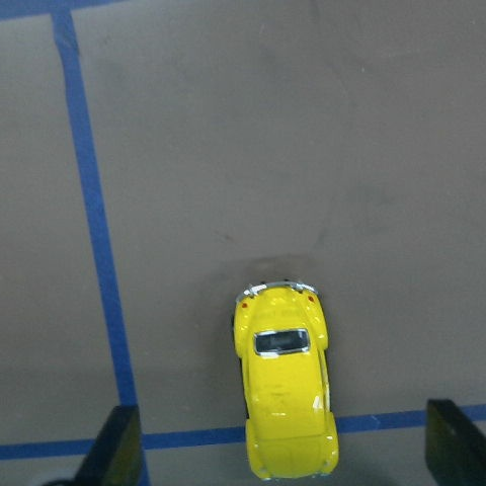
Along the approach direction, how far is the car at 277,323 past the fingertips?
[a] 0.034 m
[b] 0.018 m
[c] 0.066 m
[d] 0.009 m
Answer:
c
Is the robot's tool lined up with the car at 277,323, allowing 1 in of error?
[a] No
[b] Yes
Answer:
b
